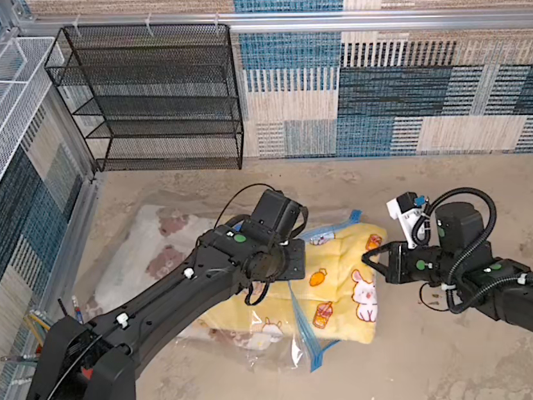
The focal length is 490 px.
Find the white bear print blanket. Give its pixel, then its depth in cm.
(159, 234), 104.4 cm
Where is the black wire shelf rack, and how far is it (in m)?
(163, 95), 1.119 m
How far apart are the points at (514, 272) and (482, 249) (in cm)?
5.4
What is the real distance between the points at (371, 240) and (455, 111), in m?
0.490
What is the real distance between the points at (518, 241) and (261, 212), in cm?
66.9
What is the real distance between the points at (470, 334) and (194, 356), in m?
0.527
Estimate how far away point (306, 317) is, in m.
0.855
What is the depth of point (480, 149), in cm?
126.3
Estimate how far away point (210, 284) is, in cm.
56.9
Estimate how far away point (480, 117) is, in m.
1.182
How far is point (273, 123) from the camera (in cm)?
118.4
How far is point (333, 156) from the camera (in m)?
1.259
